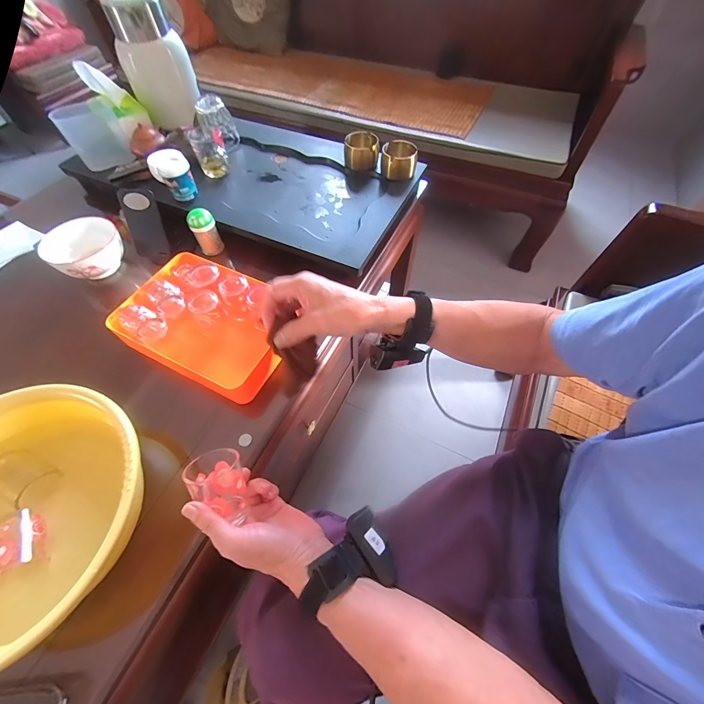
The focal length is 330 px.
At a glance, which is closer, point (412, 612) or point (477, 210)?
point (412, 612)

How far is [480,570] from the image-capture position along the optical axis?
0.36 metres

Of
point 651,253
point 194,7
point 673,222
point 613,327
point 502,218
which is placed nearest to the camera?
point 613,327

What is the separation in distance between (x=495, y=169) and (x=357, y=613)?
1.29 metres

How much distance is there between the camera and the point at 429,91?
128.4 cm

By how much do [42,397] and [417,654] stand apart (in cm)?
52.4

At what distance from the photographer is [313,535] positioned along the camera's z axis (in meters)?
0.34

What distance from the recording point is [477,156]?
1.13 metres

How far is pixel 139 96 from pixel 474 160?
100.4 cm

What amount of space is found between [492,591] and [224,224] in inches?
28.47

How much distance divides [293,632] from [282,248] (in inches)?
22.60

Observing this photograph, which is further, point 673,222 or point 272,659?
point 673,222

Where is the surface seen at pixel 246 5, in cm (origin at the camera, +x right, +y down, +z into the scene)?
(-46.9, -154.5, 145.8)

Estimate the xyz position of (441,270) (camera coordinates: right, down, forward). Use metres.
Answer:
(0.379, -0.347, 1.392)

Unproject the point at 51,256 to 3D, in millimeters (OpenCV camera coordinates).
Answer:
(-552, -176, 603)

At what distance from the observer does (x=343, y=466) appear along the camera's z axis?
1.13 metres

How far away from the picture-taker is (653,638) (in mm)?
217

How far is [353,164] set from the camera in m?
0.73

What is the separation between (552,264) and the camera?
1323 mm

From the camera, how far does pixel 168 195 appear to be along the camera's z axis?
692mm

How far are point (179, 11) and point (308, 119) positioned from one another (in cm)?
86.6

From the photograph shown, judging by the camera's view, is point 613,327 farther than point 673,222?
No

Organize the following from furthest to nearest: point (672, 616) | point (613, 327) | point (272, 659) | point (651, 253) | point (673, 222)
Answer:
point (651, 253) > point (673, 222) > point (272, 659) > point (613, 327) > point (672, 616)
